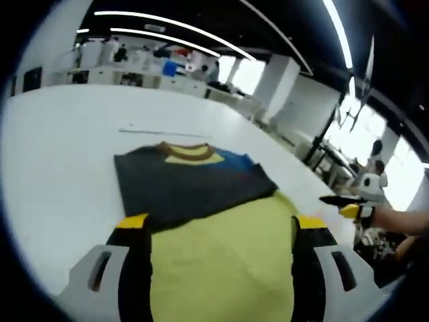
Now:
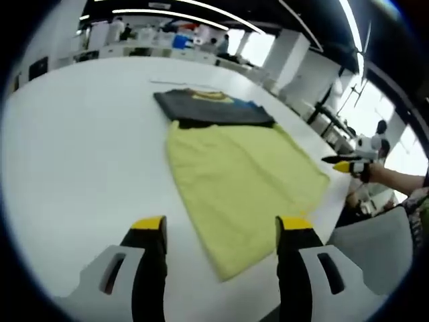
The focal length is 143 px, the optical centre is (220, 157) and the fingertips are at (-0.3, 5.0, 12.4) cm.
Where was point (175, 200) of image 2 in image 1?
out of view
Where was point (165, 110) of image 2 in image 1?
[123, 195]
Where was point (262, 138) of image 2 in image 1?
[259, 217]
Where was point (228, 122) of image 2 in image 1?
[215, 209]
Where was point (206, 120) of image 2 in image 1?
[181, 215]
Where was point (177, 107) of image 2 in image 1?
[139, 188]
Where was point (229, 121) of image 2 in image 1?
[216, 205]
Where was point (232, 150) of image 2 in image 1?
[218, 259]
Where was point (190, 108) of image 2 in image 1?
[160, 188]
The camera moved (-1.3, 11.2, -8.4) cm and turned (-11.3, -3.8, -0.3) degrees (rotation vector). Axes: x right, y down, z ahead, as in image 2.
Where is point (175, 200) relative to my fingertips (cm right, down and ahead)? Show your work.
Match in image 1: out of view, so can't triangulate
Depth by eye ≈ 15.1 cm
Right of the camera ≈ -5.0 cm
Down from the camera ≈ 4.9 cm
Offset = (right, down, depth) - fingertips = (-5.0, 4.9, 15.1) - (-0.3, 5.0, 12.4) = (-4.7, -0.1, 2.7) cm
Would closing now pinch that exact spot? no
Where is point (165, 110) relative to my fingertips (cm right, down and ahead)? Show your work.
Match in image 1: (123, 195)
Lens distortion: too large to triangulate
Depth by eye ≈ 25.7 cm
Right of the camera ≈ -10.8 cm
Down from the camera ≈ -9.3 cm
Offset = (right, down, depth) - fingertips = (-10.8, -9.3, 25.7) - (-0.3, 5.0, 12.4) = (-10.5, -14.3, 13.3) cm
Would closing now pinch that exact spot? no
